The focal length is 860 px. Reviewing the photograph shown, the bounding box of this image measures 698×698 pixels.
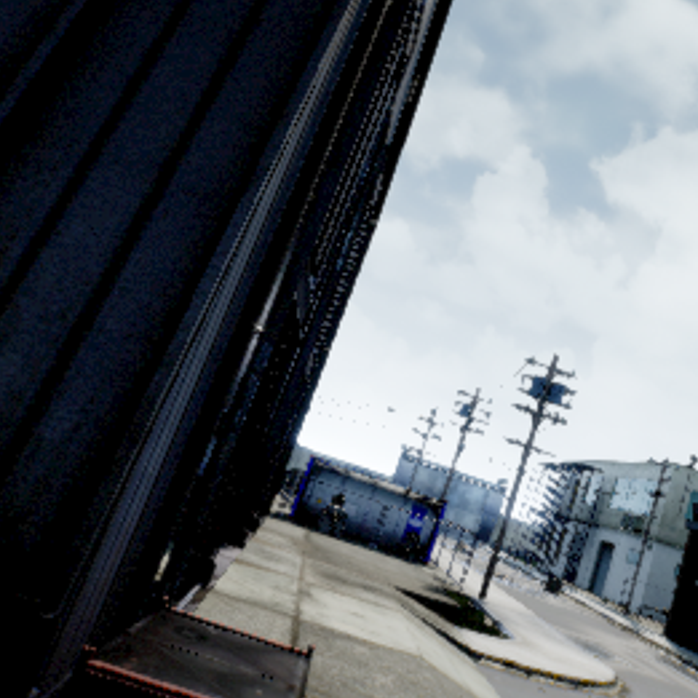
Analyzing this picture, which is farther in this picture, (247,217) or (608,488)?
(608,488)

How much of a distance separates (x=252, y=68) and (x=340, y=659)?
381 inches

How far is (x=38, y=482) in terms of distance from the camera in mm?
4546

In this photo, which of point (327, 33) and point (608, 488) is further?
point (608, 488)

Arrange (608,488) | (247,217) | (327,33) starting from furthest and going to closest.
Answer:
(608,488) → (327,33) → (247,217)

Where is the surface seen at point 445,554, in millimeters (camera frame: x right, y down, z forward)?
(6102, 12149, 52724)

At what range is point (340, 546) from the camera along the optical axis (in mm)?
30034

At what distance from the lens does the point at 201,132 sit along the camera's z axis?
5281 millimetres

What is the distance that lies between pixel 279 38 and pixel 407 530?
37597 mm

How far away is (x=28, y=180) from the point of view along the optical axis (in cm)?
505

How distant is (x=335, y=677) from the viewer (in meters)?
11.7

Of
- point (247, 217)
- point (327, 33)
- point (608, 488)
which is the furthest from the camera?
point (608, 488)

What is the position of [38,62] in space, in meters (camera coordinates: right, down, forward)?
(-1.76, -1.69, 5.17)

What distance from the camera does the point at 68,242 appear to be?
4.96 metres

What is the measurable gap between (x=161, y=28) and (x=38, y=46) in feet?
2.40

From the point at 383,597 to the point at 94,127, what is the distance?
1732 cm

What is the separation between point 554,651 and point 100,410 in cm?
2348

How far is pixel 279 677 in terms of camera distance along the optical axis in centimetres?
589

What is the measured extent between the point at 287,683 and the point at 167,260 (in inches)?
111

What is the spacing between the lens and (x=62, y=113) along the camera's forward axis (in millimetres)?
5217

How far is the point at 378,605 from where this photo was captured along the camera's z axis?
19.3 m

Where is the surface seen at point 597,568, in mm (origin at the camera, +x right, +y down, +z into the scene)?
(19198, 16498, 65021)
